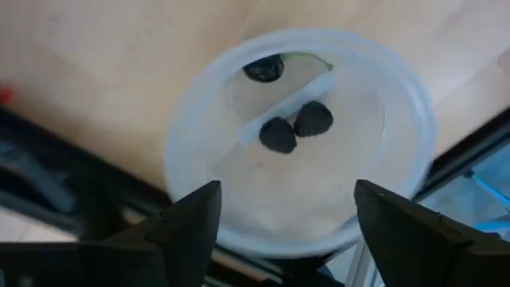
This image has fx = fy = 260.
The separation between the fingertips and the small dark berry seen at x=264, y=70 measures 81 millimeters.
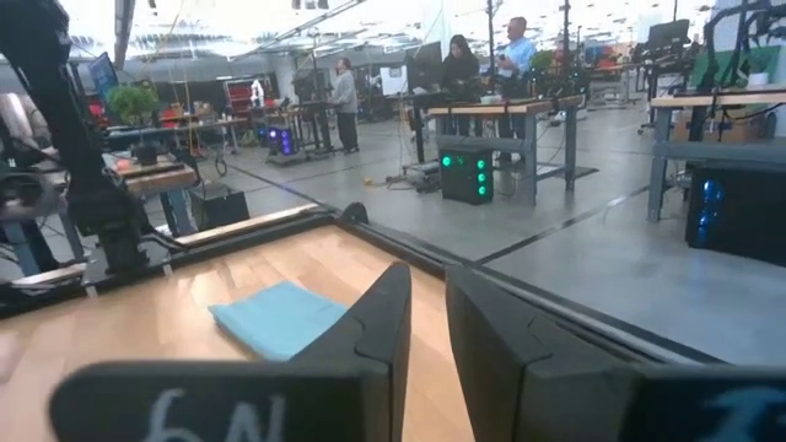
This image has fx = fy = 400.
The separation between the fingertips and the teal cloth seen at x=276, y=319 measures 395 millimeters.
